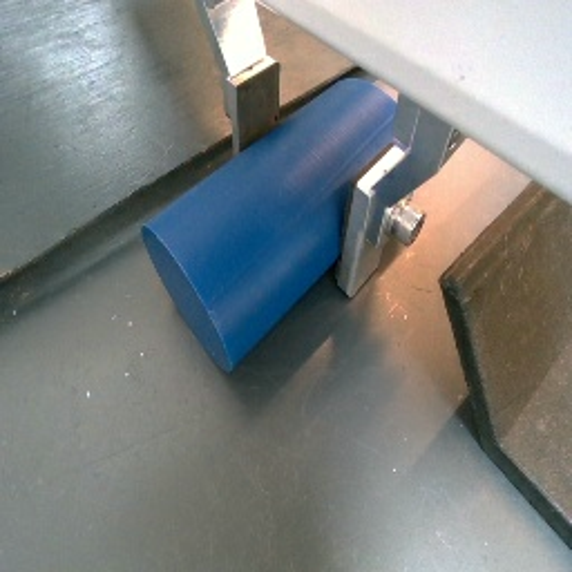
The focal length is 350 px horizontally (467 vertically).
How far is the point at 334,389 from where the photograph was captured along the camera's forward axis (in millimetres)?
118

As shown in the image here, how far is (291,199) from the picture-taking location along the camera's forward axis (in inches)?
5.03

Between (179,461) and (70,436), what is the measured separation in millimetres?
39

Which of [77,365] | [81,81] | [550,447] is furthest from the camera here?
[81,81]

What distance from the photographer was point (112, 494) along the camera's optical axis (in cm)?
10.5

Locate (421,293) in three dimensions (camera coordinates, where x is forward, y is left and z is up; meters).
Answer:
(0.136, -0.055, -0.002)

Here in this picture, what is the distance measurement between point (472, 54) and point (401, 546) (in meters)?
0.090

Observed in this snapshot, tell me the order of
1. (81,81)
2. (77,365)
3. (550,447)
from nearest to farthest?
(550,447), (77,365), (81,81)

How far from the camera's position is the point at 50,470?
4.32 inches

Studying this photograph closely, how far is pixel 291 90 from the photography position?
0.192 metres

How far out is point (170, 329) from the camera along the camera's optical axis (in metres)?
0.134

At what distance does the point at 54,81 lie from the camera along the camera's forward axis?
0.147 meters

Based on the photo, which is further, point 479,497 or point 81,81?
point 81,81

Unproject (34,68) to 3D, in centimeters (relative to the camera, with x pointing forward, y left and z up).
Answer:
(14.5, 10.2, 6.9)

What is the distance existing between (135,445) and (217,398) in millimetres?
28

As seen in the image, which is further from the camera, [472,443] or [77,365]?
[77,365]

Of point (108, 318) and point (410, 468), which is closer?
point (410, 468)

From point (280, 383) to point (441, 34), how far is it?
0.087 meters

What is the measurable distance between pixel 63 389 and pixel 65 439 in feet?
0.049

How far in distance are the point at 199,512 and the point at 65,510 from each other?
0.041 metres

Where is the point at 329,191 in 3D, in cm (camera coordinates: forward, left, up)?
(13.4, -1.9, 2.8)

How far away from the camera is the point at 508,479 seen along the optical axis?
0.331ft

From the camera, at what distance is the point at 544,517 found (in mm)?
95
